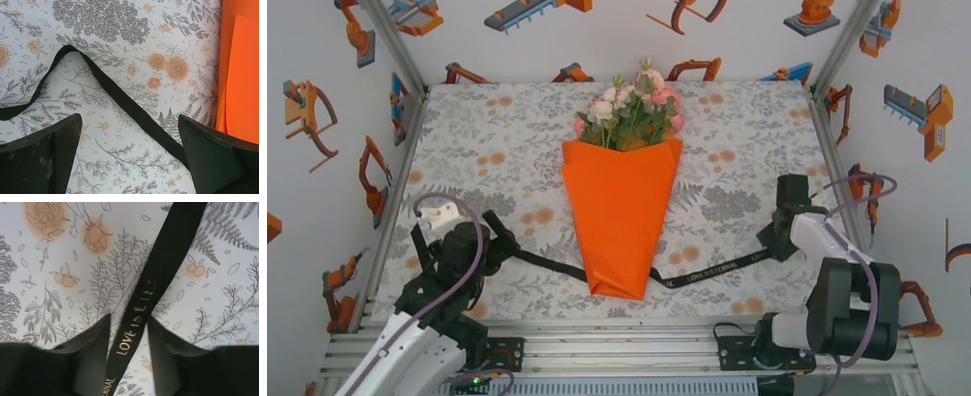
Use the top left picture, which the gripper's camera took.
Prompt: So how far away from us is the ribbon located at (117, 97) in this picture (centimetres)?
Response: 25.2 cm.

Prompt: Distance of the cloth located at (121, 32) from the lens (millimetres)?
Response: 261 mm, roughly.

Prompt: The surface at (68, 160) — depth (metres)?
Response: The depth is 0.118 m.

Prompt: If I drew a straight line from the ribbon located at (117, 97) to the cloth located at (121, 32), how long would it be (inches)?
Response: Estimated: 4.2 in.

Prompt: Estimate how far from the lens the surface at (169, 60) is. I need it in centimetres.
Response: Somewhere near 28.4 cm.

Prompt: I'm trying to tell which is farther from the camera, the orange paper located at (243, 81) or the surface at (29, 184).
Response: The farther one is the orange paper located at (243, 81).

